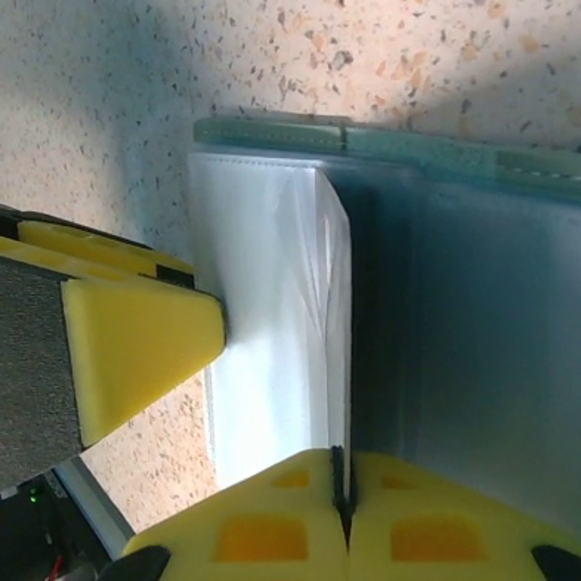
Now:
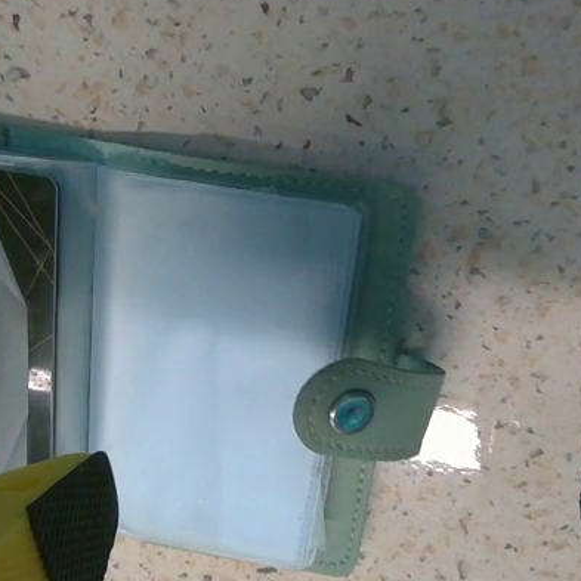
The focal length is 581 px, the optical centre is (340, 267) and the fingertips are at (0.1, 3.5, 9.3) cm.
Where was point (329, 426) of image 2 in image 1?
out of view
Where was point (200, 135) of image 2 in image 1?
[545, 112]
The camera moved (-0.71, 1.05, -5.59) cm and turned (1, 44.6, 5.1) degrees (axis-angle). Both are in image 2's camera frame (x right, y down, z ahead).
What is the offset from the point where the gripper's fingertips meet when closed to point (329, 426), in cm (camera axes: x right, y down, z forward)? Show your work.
Match in image 1: out of view, so can't triangulate
Estimated depth ≈ 11.7 cm
Right of the camera = (x − centre x) × depth / focal length = (329 − 340) × 11.7 / 581 = -0.2 cm
Down from the camera = (y − centre y) × depth / focal length = (426 − 267) × 11.7 / 581 = 3.2 cm
From the fingertips = (right, down, depth) − fingertips = (-0.2, 3.2, 11.7) − (0.1, 3.5, 9.3) = (-0.3, -0.3, 2.4) cm
Would closing now pinch that exact spot? no
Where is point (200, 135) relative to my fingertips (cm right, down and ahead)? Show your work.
Match in image 1: (545, 112)
Lens distortion: small
With the camera's turn undone = (545, 112) rotated by (-1, -44.6, -5.1) degrees = (52, 119)
Disparity in x = 52 − 200 = -148 px
Pixels from centre = 52 − 340 = -288 px
Depth = (focal length × move right − pixels from centre × move ahead) / disparity = (581 × (-0.71) − (-288) × (-5.59)) / (-148) = (-412.51 − 1609.92) / (-148) = -2022.43 / (-148) = 13.7 cm
Right of the camera = (x − centre x) × depth / focal length = (200 − 340) × 13.7 / 581 = -3.3 cm
Down from the camera = (y − centre y) × depth / focal length = (135 − 267) × 13.7 / 581 = -3.1 cm
From the fingertips = (right, down, depth) − fingertips = (-3.3, -3.1, 13.7) − (0.1, 3.5, 9.3) = (-3.4, -6.6, 4.4) cm
Would closing now pinch that exact spot? no
